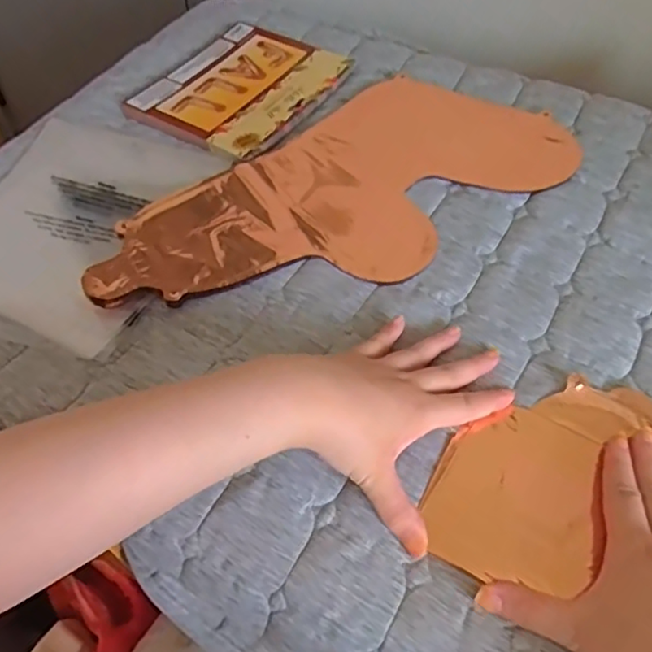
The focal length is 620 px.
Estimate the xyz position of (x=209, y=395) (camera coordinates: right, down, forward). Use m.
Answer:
(-0.063, 0.037, 0.333)

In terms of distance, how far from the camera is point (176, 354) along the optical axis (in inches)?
18.27

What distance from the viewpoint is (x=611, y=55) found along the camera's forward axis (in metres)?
0.84

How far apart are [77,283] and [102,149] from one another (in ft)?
0.57

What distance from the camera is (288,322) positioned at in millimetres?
485

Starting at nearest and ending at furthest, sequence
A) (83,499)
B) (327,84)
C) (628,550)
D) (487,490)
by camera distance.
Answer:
1. (83,499)
2. (628,550)
3. (487,490)
4. (327,84)

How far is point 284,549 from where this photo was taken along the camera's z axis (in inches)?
15.11

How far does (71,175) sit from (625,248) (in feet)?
1.65

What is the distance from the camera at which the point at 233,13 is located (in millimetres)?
754

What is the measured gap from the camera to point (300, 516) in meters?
0.39

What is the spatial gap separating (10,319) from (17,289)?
3.1cm

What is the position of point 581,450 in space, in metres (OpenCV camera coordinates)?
(0.172, 0.084, 0.417)

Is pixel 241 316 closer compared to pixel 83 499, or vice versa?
pixel 83 499

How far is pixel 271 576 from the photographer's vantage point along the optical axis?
37.8cm

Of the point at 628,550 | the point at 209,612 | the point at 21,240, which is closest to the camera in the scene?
the point at 628,550

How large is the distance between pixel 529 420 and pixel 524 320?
0.284 feet

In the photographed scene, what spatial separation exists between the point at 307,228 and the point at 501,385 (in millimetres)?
219

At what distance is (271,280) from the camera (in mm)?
512

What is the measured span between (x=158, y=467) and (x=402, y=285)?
0.845 feet

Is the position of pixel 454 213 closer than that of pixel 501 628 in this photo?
No

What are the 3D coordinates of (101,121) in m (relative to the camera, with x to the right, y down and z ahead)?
(-0.231, -0.210, 0.638)

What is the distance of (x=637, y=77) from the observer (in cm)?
83.2

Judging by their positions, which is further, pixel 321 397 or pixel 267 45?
pixel 267 45
